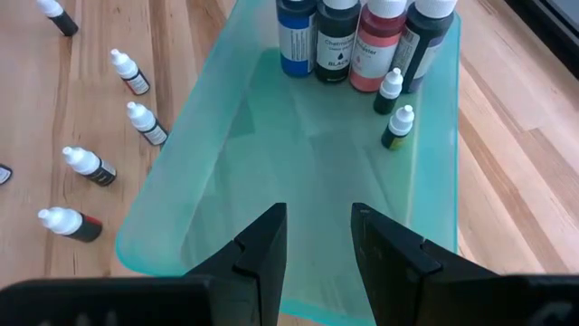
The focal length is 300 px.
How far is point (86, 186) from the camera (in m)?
0.254
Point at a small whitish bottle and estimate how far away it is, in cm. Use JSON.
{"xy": [143, 120], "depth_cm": 24.1}
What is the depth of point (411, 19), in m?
0.221
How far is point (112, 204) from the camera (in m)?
0.246
